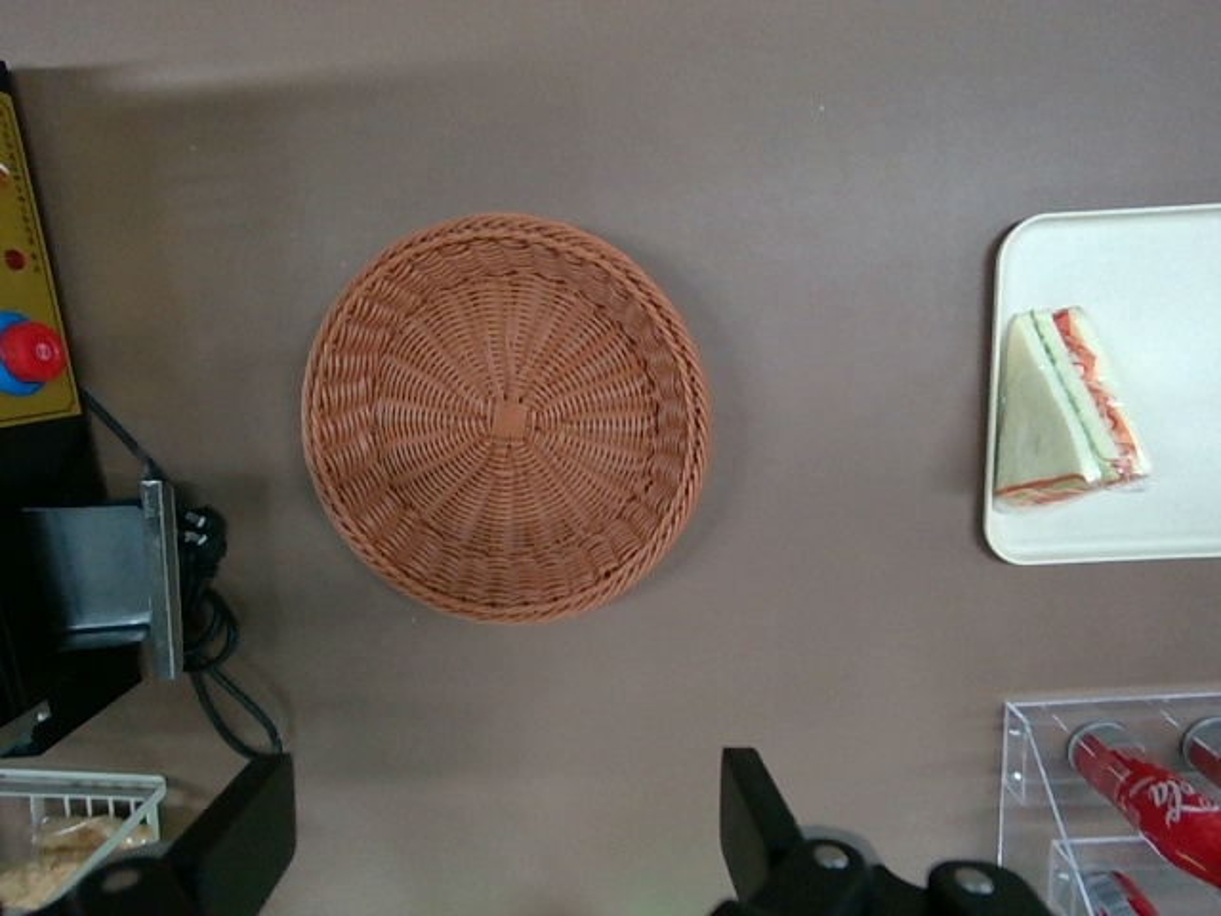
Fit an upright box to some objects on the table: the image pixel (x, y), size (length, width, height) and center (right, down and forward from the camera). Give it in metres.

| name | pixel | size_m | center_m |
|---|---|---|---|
| round wicker basket | [506, 418] | [0.285, 0.282, 0.055] | [-0.074, -0.025, 0.555] |

